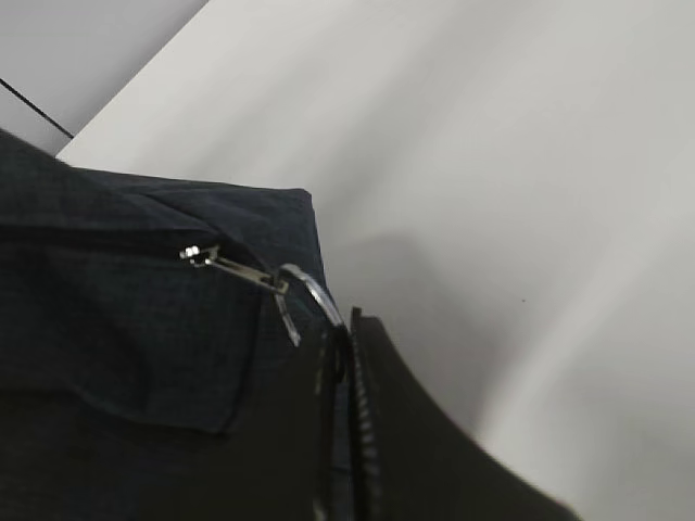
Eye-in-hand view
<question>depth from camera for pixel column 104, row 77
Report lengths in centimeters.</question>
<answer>Estimated at 71.4 cm.</answer>
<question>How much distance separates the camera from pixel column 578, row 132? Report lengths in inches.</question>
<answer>10.2 in.</answer>
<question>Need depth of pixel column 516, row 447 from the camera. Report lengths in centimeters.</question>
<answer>About 19.3 cm.</answer>
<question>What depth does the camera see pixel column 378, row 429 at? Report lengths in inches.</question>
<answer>3.0 in or so.</answer>
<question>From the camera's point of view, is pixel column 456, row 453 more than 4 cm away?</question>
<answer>Yes.</answer>
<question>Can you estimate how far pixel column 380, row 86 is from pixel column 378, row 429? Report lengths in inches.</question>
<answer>Estimated: 12.5 in.</answer>
